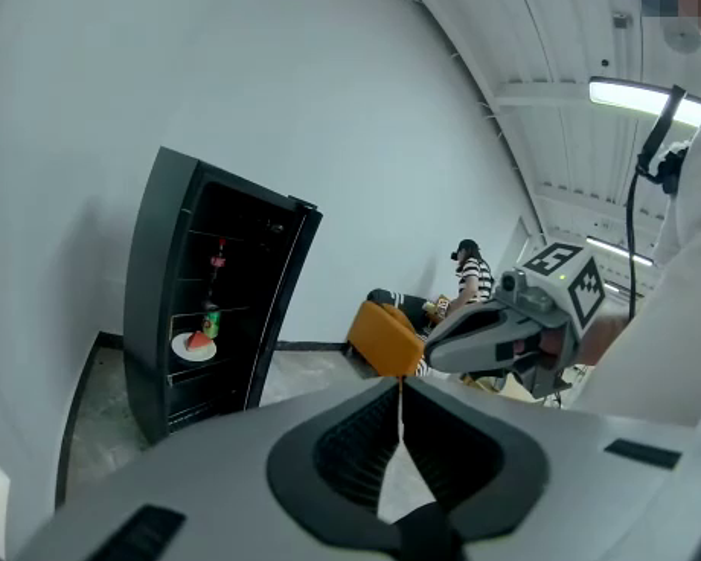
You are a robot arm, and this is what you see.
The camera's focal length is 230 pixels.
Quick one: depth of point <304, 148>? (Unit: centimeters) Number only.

115.8

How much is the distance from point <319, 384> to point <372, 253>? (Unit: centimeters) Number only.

98.4

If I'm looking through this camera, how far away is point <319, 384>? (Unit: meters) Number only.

1.478

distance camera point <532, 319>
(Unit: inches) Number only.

6.5

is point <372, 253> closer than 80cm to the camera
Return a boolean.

false

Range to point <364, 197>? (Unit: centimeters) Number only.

146.9

